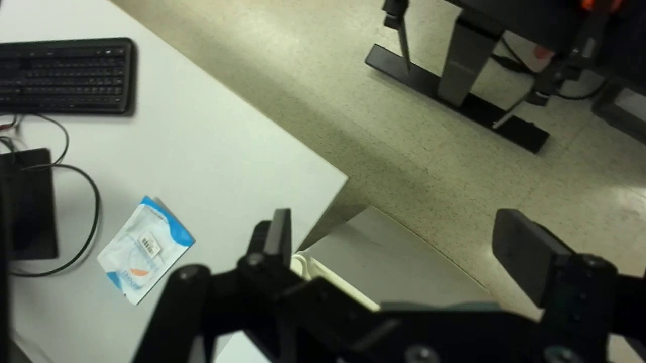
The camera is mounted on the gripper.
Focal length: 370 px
1. What is the depth value of the packet at (147,249)?
0.7 m
2. I want the one farther from the camera, pixel (542,118) or pixel (347,15).
pixel (347,15)
3. Estimate depth: pixel (574,160).
1.3 m
4. Which one is farther, camera-wise: pixel (415,199) or pixel (256,193)?
pixel (415,199)
5. What's the depth to pixel (28,163)?
0.8 m
6. What's the range from the camera to pixel (192,44)?
1.7 m
7. How far does pixel (574,160) sit from the packet at (147,249)?
1.4 m
